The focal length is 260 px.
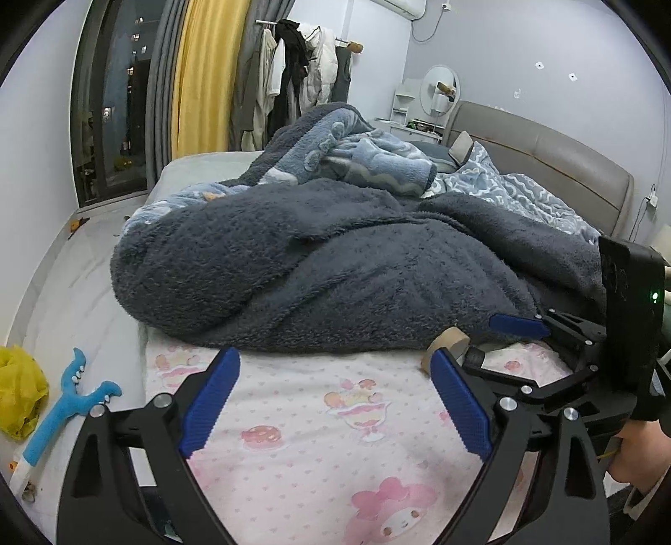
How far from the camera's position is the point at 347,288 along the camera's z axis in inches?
9.04

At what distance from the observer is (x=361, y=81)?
6.040 ft

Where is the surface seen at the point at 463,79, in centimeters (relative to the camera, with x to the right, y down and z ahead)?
(112.1, -172.4, 152.4)

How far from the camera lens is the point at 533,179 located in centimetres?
120.1

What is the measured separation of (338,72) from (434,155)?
1.007 m

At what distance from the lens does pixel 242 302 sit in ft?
0.672

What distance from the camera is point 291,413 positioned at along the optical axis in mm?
177

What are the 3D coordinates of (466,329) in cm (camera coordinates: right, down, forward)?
(14.0, 5.4, 24.5)

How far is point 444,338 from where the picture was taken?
223 millimetres

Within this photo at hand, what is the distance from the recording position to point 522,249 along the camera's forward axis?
0.966ft

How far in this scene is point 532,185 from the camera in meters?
1.047

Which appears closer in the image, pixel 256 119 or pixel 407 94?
pixel 256 119

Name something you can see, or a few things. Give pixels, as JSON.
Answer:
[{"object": "grey headboard", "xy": [545, 159]}, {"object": "blue back-scratcher toy", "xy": [63, 411]}, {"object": "yellow plastic bag", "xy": [19, 390]}]

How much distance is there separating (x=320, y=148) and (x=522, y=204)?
123.1 centimetres

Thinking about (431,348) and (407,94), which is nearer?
(431,348)

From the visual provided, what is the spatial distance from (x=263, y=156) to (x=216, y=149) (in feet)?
4.614

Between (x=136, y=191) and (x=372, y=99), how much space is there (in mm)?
2219

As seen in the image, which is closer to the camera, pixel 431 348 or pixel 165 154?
pixel 431 348
